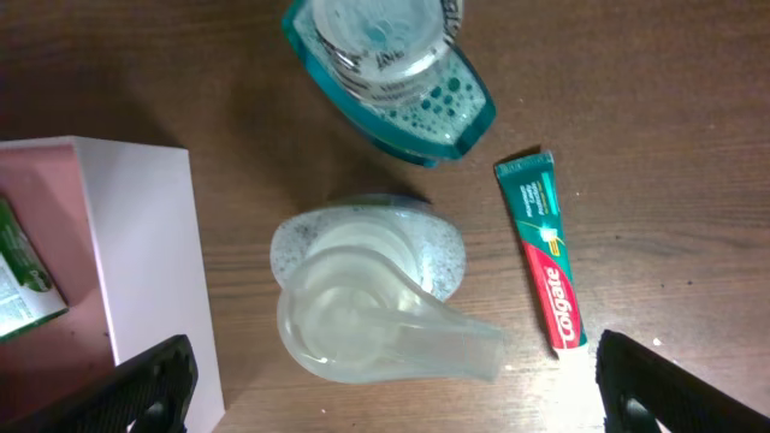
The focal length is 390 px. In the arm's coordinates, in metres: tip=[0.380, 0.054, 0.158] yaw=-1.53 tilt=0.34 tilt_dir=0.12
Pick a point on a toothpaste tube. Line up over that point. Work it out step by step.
Toothpaste tube: pixel (525, 175)
Spot straight below the gripper: (380, 358)
Gap right in the picture ~ 0.084 m
Gap up in the picture ~ 0.048 m
Picture right, in the arm's axes = (cos(yaw), sin(yaw)) = (cos(-1.53), sin(-1.53)) = (0.041, -0.999)
Picture up, in the arm's axes = (-sin(yaw), cos(yaw)) = (0.999, 0.041)
Move = gap right * picture right + gap up * picture up = 0.084 * (0.041, -0.999) + 0.048 * (0.999, 0.041) = (0.051, -0.082) m
Target = tip + move = (0.380, 0.054) + (0.051, -0.082) = (0.431, -0.028) m
Length of the move = sqrt(0.051**2 + (-0.082)**2) = 0.097 m
Lined up before moving (within 0.02 m)? 0.097 >= 0.02, so no
